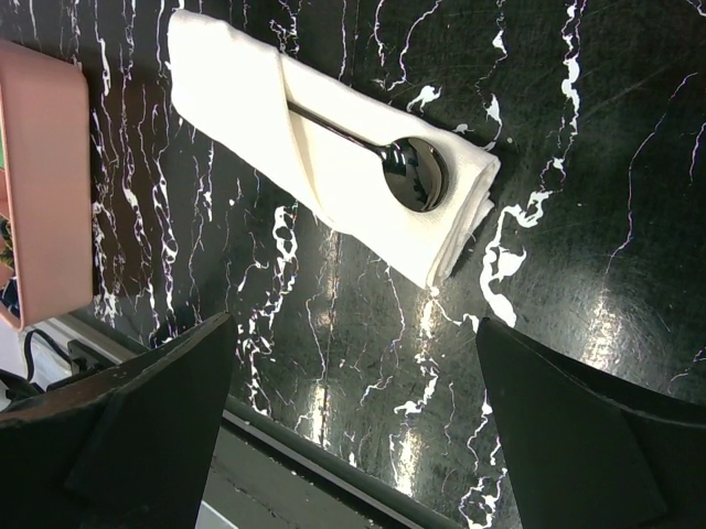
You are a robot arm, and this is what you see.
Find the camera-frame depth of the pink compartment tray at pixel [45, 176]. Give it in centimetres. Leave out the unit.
43.8

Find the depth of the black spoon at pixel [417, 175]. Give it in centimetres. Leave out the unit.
24.1

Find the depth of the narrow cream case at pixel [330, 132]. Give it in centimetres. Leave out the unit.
27.5

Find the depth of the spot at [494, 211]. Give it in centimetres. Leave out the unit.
24.7

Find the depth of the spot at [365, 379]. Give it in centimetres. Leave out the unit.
32.9

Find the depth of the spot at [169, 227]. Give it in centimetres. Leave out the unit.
42.6

